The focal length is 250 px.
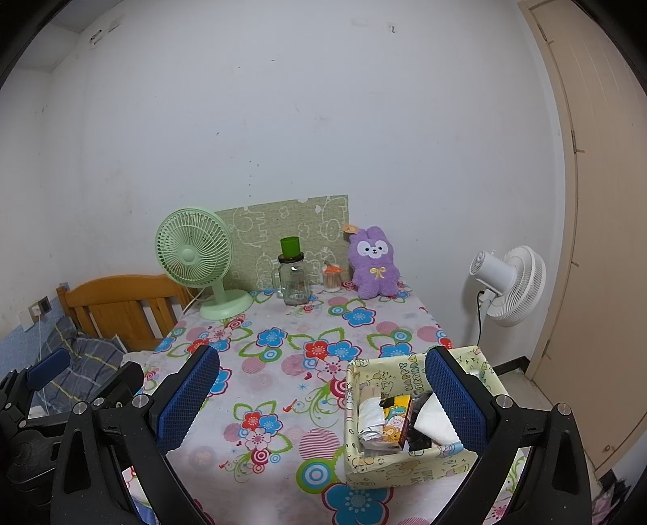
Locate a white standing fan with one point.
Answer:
(508, 285)

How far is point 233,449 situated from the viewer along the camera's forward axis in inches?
11.40

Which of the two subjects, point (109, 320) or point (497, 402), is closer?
point (497, 402)

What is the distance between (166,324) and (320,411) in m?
0.792

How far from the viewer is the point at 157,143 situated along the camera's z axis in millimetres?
641

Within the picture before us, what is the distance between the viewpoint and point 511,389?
991 mm

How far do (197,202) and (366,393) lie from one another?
0.754 meters

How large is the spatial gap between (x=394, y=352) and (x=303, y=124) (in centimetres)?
67.9

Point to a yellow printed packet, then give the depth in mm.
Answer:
[398, 420], 250 mm

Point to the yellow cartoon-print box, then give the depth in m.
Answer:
(404, 465), 0.178 m

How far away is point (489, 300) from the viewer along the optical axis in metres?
0.722

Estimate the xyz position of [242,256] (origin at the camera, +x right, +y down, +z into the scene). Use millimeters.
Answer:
(-267, -68, 809)

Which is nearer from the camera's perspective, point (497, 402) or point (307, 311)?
point (497, 402)

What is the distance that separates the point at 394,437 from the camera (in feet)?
0.753

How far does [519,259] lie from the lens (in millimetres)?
651

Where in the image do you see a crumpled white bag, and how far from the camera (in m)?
(370, 412), 0.269 m

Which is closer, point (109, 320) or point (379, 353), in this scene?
point (379, 353)

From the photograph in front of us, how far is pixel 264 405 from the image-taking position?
377 millimetres

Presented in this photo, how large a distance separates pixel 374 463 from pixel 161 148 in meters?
0.988

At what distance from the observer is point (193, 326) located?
0.643 m

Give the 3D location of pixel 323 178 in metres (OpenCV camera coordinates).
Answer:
(0.006, -0.304, 0.727)
